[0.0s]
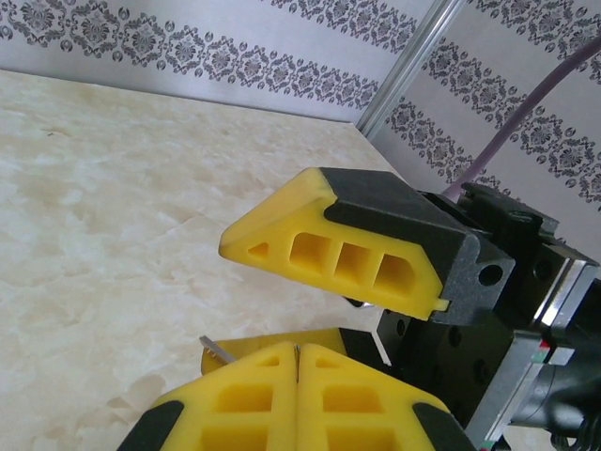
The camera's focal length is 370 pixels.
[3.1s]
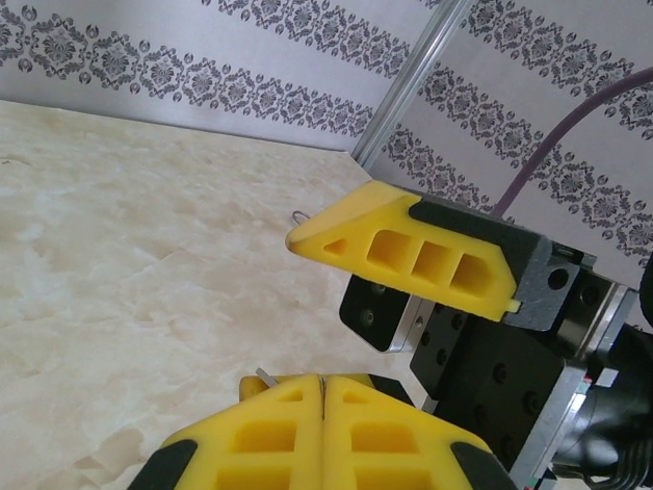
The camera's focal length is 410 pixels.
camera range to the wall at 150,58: 0.518 m.
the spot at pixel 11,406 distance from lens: 0.238 m.
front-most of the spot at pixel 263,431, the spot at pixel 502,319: The spot at pixel 263,431.
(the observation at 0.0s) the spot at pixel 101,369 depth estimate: 0.261 m.
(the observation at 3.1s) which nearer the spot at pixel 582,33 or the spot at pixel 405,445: The spot at pixel 405,445.
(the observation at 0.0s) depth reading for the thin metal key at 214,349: 0.134 m.
